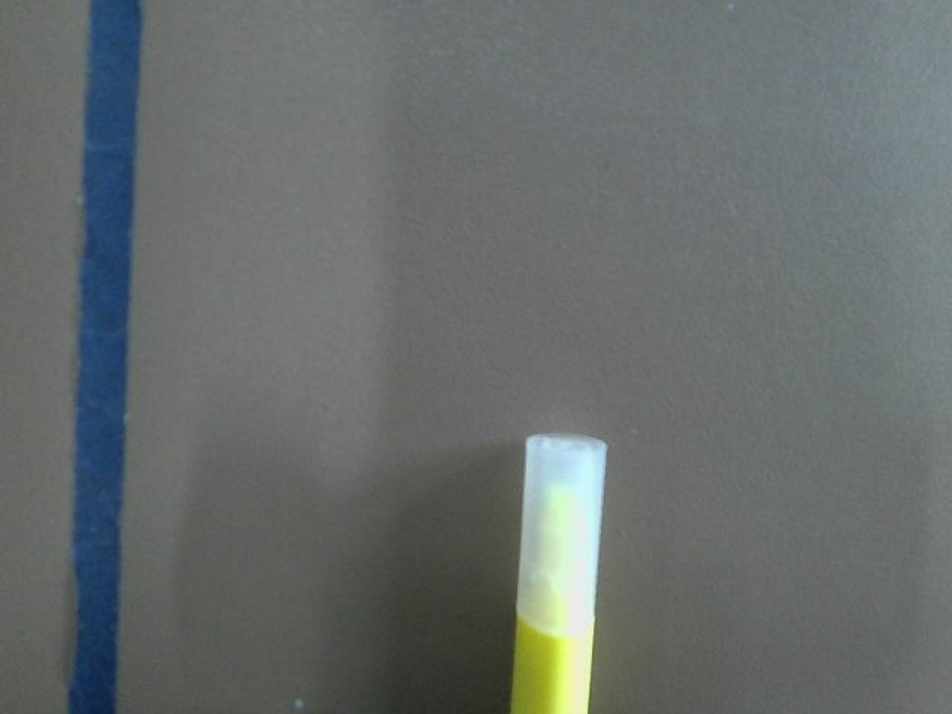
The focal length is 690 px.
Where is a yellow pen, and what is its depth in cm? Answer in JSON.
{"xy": [563, 490], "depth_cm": 13.4}
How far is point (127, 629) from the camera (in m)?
0.144
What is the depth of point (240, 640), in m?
0.145
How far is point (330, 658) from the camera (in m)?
0.146
